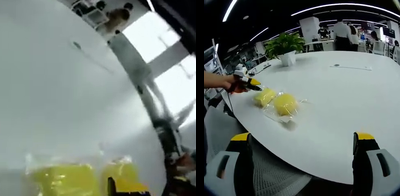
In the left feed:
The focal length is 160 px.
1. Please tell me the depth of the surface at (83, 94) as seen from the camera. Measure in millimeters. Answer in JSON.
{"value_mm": 361}
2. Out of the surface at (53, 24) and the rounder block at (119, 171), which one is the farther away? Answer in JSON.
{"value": "surface at (53, 24)"}
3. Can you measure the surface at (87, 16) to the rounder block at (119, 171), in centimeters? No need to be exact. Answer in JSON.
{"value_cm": 321}
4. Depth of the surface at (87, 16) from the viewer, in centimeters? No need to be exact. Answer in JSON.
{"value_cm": 293}
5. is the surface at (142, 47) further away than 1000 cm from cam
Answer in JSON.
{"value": false}
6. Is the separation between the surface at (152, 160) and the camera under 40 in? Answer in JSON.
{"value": true}
